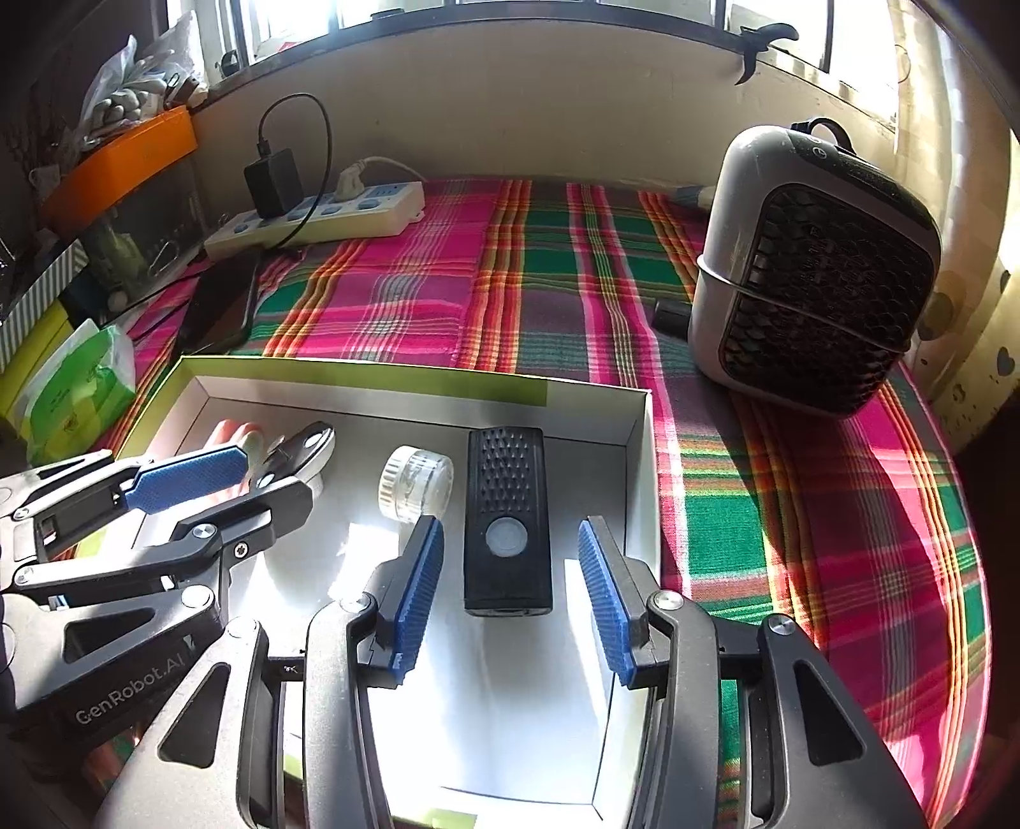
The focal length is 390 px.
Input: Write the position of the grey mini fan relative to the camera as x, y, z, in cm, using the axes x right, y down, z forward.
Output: (11.9, -6.3, 11.1)
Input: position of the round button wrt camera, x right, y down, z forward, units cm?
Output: (0.0, 3.4, 11.8)
